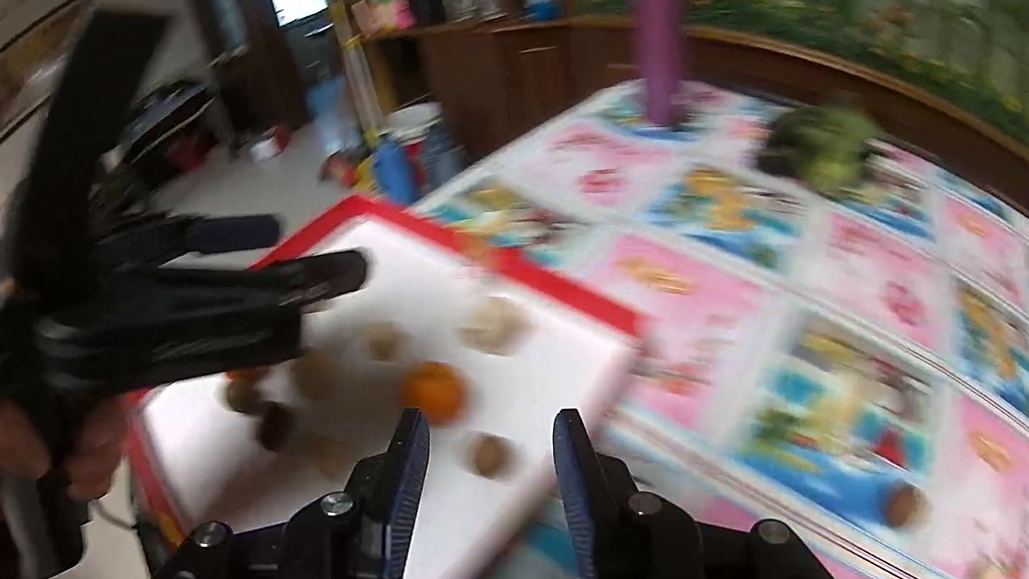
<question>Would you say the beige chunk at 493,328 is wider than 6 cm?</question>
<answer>nope</answer>
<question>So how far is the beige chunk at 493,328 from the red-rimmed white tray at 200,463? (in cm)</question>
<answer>~19.7 cm</answer>
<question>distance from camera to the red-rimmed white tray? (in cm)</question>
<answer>~21.0 cm</answer>
